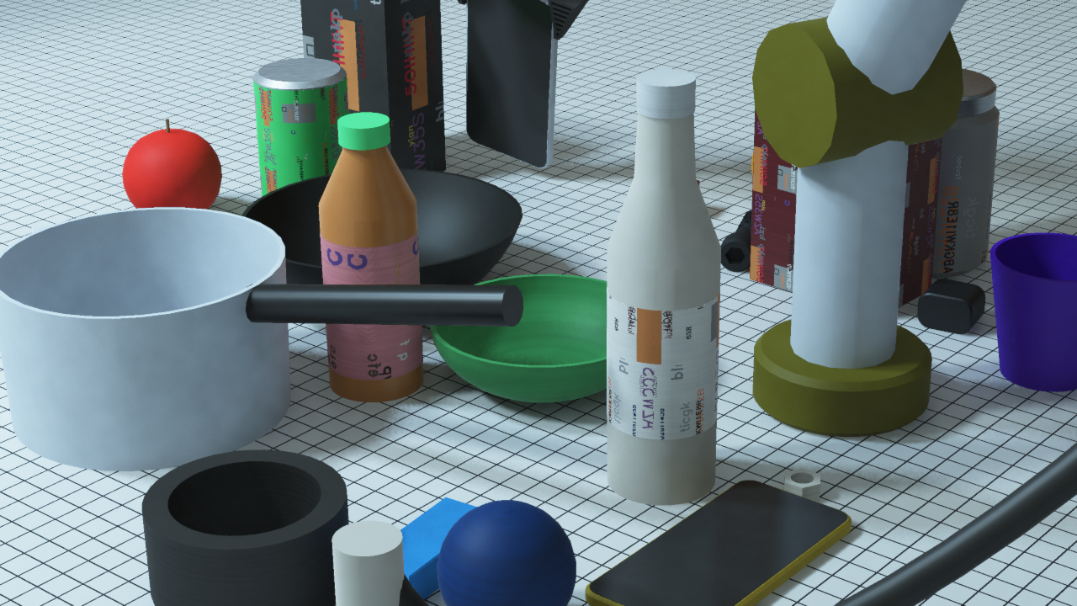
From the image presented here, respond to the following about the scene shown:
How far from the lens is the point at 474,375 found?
1157mm

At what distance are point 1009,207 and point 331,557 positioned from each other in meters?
0.70

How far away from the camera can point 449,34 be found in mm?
1925

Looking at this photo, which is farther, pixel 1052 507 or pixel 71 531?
pixel 71 531

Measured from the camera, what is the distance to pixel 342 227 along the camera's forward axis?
1.15m

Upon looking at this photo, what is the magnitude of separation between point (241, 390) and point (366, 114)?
6.98 inches

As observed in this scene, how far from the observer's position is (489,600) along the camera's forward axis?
91.7cm

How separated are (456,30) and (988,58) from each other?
50.8 centimetres

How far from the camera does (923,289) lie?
1325 millimetres

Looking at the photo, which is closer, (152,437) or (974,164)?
(152,437)

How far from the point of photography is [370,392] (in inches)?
46.76

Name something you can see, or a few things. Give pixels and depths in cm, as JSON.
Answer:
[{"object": "pot", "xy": [181, 356], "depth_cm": 109.3}, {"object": "nut", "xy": [803, 483], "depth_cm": 108.4}]

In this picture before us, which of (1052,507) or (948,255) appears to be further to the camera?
(948,255)

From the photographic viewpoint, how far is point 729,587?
3.208 feet

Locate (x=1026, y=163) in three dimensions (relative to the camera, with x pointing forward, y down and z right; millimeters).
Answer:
(1563, -110, 385)

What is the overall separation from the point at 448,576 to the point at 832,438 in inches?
11.90

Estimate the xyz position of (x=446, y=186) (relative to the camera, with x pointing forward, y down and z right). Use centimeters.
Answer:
(139.5, -8.2, -6.5)

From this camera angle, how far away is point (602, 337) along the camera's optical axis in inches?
48.90
